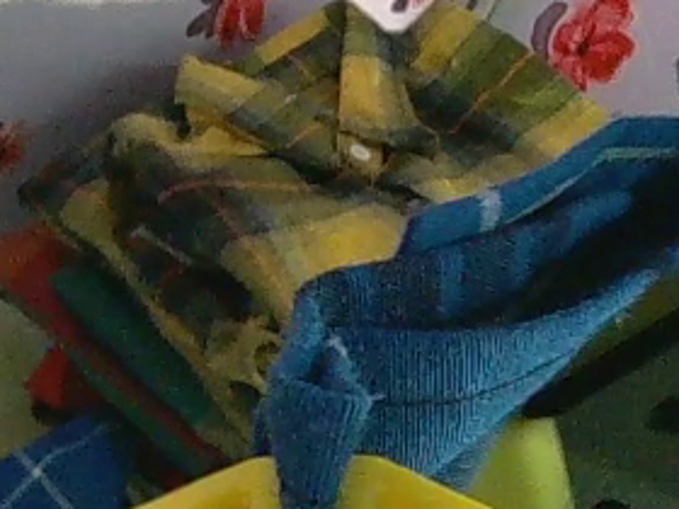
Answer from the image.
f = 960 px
[request] Point (x=345, y=405) — depth? Reply in plain English.
[reply] About 3.1 inches.
[request] What distance is point (x=600, y=15) from the camera at? Reply in plain English.
[reply] It's roughly 30.6 inches from the lens.
[request] Report the depth value at point (x=272, y=292). Reply in plain English.
[reply] Its depth is about 15.4 inches.
[request] What is the distance between the camera and point (x=107, y=248)? Reply in plain English.
[reply] Point (x=107, y=248) sits about 17.5 inches away.
[request] Need depth of point (x=13, y=146) from the camera. Reply in plain English.
[reply] Around 21.6 inches.
